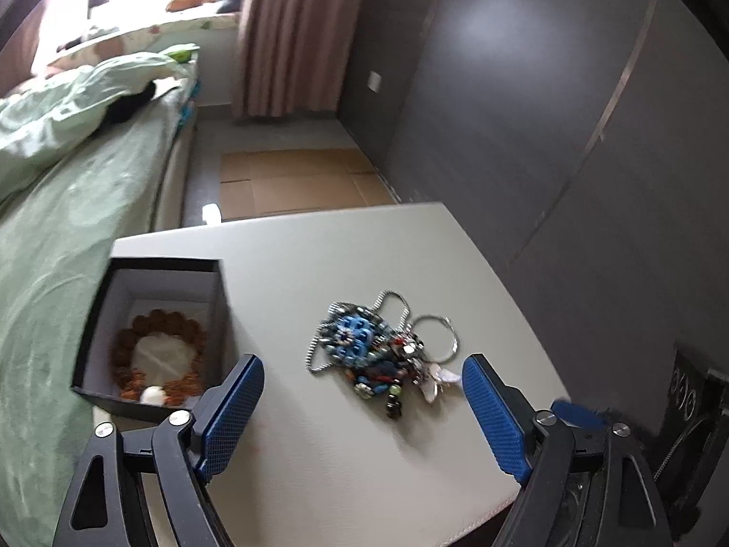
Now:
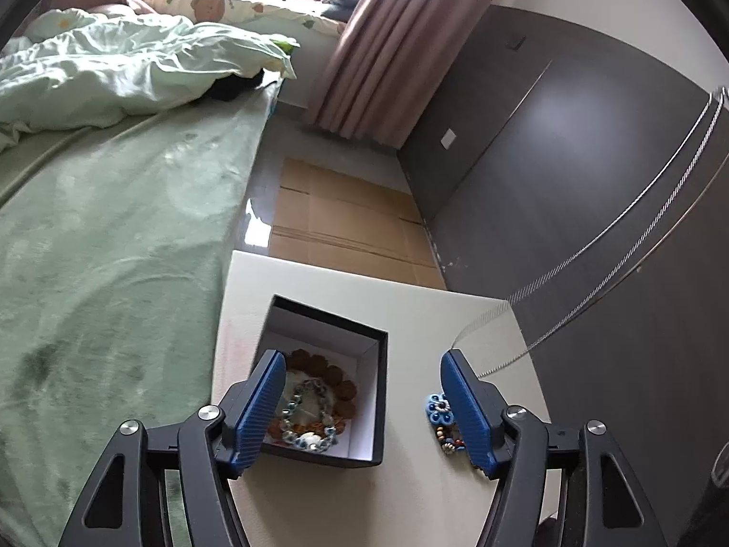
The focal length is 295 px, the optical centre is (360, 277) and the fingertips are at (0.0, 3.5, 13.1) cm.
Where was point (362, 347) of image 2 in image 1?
[209, 287]
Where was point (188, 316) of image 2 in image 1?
[80, 308]
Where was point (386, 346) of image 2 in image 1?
[221, 276]
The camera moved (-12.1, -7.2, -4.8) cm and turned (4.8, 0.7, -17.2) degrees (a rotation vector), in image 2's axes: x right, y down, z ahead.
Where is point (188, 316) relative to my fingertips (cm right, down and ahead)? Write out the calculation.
Match in image 1: (80, 308)
Lens distortion: too large to triangulate
Depth by eye: about 23.3 cm
Right of the camera: about -15.6 cm
Down from the camera: about 3.5 cm
Offset = (right, down, depth) - fingertips = (-15.6, 3.5, 23.3) - (0.0, 3.5, 13.1) = (-15.6, 0.0, 10.2) cm
Is that point where the fingertips would close? no
